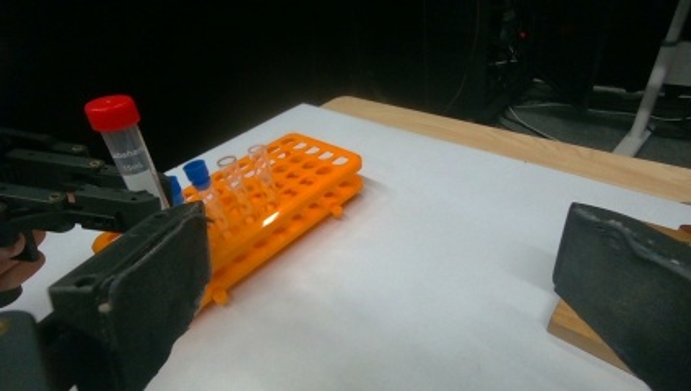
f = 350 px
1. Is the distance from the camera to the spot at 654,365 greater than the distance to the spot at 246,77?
No
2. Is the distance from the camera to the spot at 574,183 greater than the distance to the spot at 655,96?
No
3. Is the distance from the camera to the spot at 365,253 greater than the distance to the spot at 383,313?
Yes
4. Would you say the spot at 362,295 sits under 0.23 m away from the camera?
No
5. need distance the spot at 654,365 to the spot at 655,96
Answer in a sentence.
A straight line from the spot at 654,365 to the spot at 655,96 would be 1.699 m long.
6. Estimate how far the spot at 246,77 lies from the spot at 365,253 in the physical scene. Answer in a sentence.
Measured point to point, the spot at 365,253 and the spot at 246,77 are 1.059 m apart.
